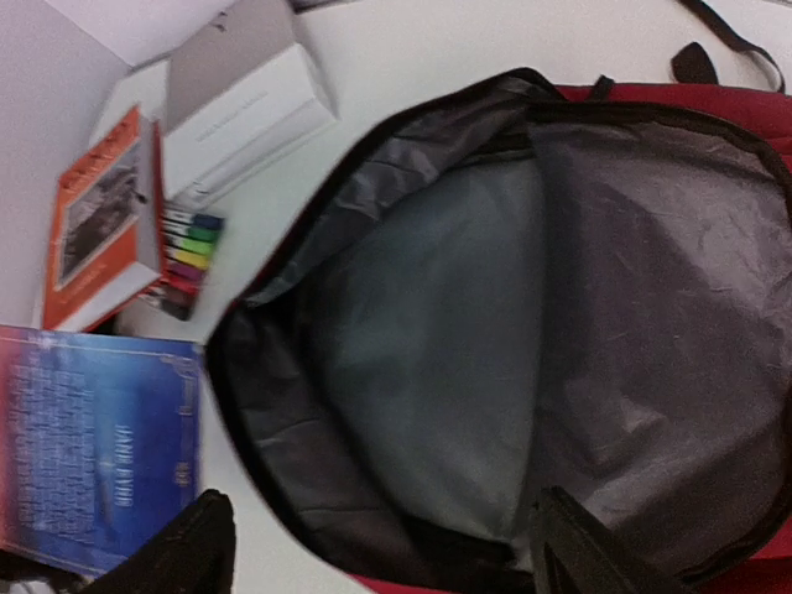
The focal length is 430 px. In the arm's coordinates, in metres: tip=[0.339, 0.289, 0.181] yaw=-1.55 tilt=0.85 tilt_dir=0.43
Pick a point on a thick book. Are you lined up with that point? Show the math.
Thick book: pixel (100, 408)
Where the gripper would land if lowered vertically: (500, 457)
Error right in the image ≈ -0.194 m
Error up in the image ≈ 0.020 m
Image right, in the arm's axes = (cos(yaw), sin(yaw)) = (cos(-1.55), sin(-1.55)) = (0.021, -1.000)
Image up, in the arm's axes = (-sin(yaw), cos(yaw)) = (1.000, 0.021)
Move = error right · image right + error up · image up = -0.194 · (0.021, -1.000) + 0.020 · (1.000, 0.021) = (0.016, 0.194) m
Goal = tip + move = (0.339, 0.289) + (0.016, 0.194) = (0.355, 0.483) m
Distance to move = √(0.016² + 0.194²) = 0.195 m
Lined up (within 0.02 m)? 0.195 ≥ 0.02, so no
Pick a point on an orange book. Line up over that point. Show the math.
Orange book: pixel (105, 244)
Where the gripper would land if lowered vertically: (500, 457)
Error right in the image ≈ -0.345 m
Error up in the image ≈ 0.177 m
Image right, in the arm's axes = (cos(yaw), sin(yaw)) = (cos(-1.55), sin(-1.55)) = (0.021, -1.000)
Image up, in the arm's axes = (-sin(yaw), cos(yaw)) = (1.000, 0.021)
Move = error right · image right + error up · image up = -0.345 · (0.021, -1.000) + 0.177 · (1.000, 0.021) = (0.170, 0.349) m
Goal = tip + move = (0.339, 0.289) + (0.170, 0.349) = (0.509, 0.638) m
Distance to move = √(0.170² + 0.349²) = 0.388 m
Lined up already (within 0.02 m)? 0.388 ≥ 0.02, so no
